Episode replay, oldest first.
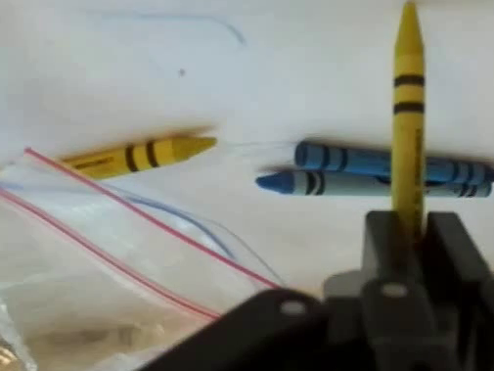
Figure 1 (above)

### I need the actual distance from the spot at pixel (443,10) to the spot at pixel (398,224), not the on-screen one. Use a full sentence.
As the crow flies, the spot at pixel (443,10) to the spot at pixel (398,224) is 0.06 metres.

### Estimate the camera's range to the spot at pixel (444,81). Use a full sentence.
Along the camera's viewing axis, the spot at pixel (444,81) is 0.21 metres out.

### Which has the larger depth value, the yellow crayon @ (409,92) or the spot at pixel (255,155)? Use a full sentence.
Between the yellow crayon @ (409,92) and the spot at pixel (255,155), the greater distance from the camera belongs to the spot at pixel (255,155).

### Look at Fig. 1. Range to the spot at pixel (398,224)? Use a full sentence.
The distance from the camera to the spot at pixel (398,224) comes out to 0.16 metres.

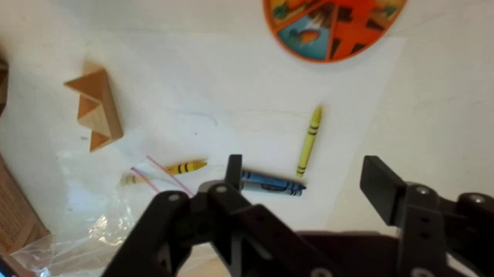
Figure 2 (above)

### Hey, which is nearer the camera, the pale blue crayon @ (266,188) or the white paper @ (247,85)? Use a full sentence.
Looking at the pale blue crayon @ (266,188) and the white paper @ (247,85), what sits nearer the lens is the white paper.

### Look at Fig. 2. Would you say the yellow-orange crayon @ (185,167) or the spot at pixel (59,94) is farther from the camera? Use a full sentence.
Comparing the yellow-orange crayon @ (185,167) with the spot at pixel (59,94), the object at greater depth is the yellow-orange crayon @ (185,167).

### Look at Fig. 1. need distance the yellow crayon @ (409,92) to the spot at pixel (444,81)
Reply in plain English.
Straight-line distance, the yellow crayon @ (409,92) to the spot at pixel (444,81): 0.05 metres.

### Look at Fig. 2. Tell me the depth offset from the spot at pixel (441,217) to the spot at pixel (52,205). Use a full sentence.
Depth-wise, the spot at pixel (52,205) exceeds the spot at pixel (441,217) by 0.20 metres.

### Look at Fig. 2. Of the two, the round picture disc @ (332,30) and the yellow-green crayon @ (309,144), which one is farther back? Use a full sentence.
Of the round picture disc @ (332,30) and the yellow-green crayon @ (309,144), the more remote from the camera is the yellow-green crayon.

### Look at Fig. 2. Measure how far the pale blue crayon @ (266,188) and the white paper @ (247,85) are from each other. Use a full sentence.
From the pale blue crayon @ (266,188) to the white paper @ (247,85) it is 0.13 metres.

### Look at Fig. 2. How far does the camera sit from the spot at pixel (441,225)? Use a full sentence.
Seen from the camera, the spot at pixel (441,225) lies at a depth of 0.09 metres.

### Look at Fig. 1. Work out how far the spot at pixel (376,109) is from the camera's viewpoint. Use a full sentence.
The distance from the camera to the spot at pixel (376,109) is 0.22 metres.

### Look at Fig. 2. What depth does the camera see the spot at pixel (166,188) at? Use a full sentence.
The distance from the camera to the spot at pixel (166,188) comes out to 0.29 metres.

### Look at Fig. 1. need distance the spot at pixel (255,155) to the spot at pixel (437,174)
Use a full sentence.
In the real scene, the spot at pixel (255,155) and the spot at pixel (437,174) are separated by 0.07 metres, point to point.

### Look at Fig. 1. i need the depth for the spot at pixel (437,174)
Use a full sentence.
The distance from the camera to the spot at pixel (437,174) is 0.25 metres.

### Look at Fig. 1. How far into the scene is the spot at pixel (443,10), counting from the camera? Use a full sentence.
From where the picture was taken, the spot at pixel (443,10) is about 0.18 metres away.

